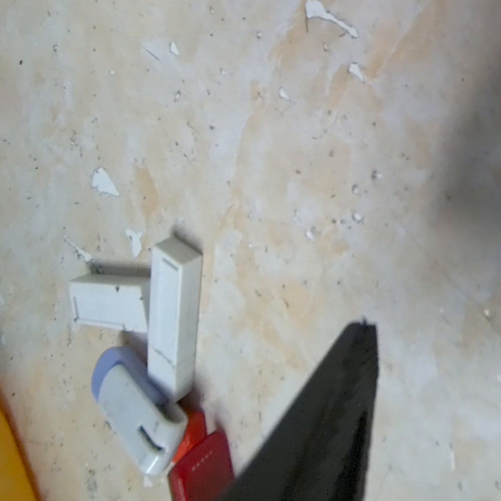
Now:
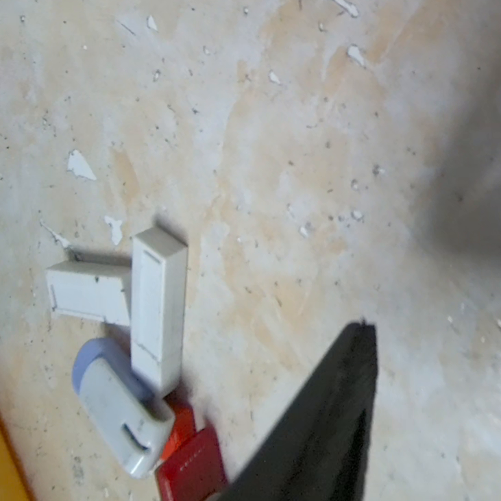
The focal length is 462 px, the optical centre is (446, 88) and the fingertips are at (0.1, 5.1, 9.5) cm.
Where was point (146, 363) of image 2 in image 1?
[161, 368]
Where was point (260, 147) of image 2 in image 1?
[270, 158]
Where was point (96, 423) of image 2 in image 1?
[114, 428]
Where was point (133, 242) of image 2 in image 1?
[152, 252]
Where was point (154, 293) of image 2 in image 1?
[171, 299]
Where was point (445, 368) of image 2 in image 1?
[438, 358]
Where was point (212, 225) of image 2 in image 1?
[226, 233]
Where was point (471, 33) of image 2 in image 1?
[455, 48]
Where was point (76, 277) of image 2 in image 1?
[98, 287]
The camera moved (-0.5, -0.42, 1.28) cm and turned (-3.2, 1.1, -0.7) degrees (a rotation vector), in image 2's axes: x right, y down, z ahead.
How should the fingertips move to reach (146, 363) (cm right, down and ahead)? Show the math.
Same point in image 1: (161, 368)
Lens distortion: small
With the camera's turn undone = (161, 368) rotated by (3.2, -1.1, 0.7) degrees = (155, 333)
Parallax in y = 333 - 363 = -30 px
Pixels from centre = 333 - 88 = 245 px
Depth = (focal length * move down - pixels from centre * move ahead) / parallax = (462 * (-0.42) - 245 * 1.28) / (-30) = (-194.04 - 313.6) / (-30) = -507.64 / (-30) = 16.9 cm
Right of the camera: about -11.1 cm
Down from the camera: about 9.4 cm
From the fingertips = (right, down, depth) - fingertips = (-11.1, 9.4, 16.9) - (0.1, 5.1, 9.5) = (-11.2, 4.3, 7.4) cm
Between the fingers? no
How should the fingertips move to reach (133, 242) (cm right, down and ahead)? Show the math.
Same point in image 1: (152, 252)
Lens distortion: small, but non-square pixels can throw off triangulation
Depth by eye: about 15.8 cm
Right of the camera: about -10.8 cm
Down from the camera: about 4.9 cm
From the fingertips = (right, down, depth) - fingertips = (-10.8, 4.9, 15.8) - (0.1, 5.1, 9.5) = (-10.9, -0.2, 6.3) cm
Between the fingers? no
